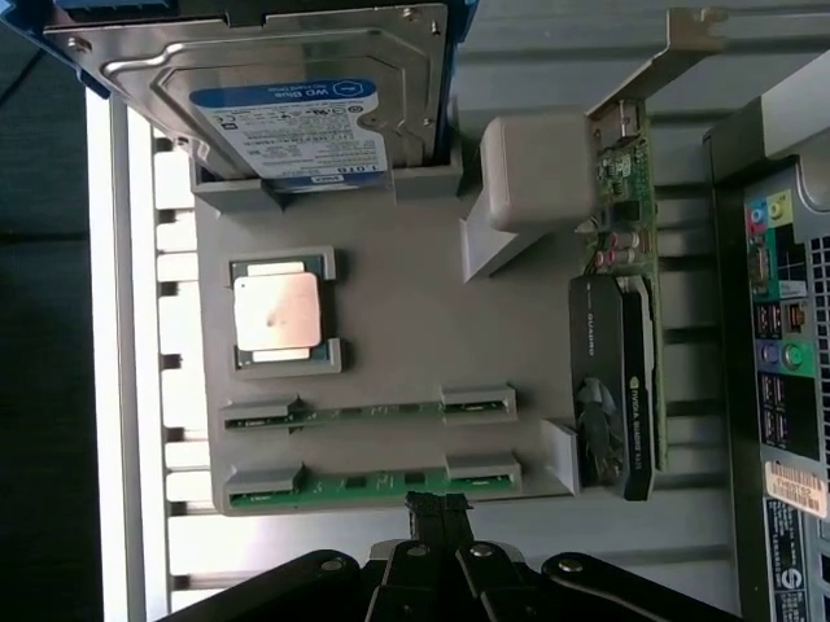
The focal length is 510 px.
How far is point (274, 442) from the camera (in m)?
0.268
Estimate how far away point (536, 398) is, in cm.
26.8
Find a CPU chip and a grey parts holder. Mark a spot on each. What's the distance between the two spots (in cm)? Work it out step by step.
CPU chip: at (274, 311), depth ≈ 25.6 cm
Grey parts holder: at (388, 324), depth ≈ 26.9 cm
Gap across the image ≈ 5.7 cm
Depth gap = 26.9 − 25.6 = 1.3 cm
Straight-line distance = √(gap across the image² + depth gap²) = √(5.7² + 1.3²) = 5.8 cm
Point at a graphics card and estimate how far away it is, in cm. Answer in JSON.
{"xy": [617, 376], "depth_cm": 20.0}
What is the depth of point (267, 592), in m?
0.089
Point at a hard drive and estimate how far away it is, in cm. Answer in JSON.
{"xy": [292, 105], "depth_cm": 16.8}
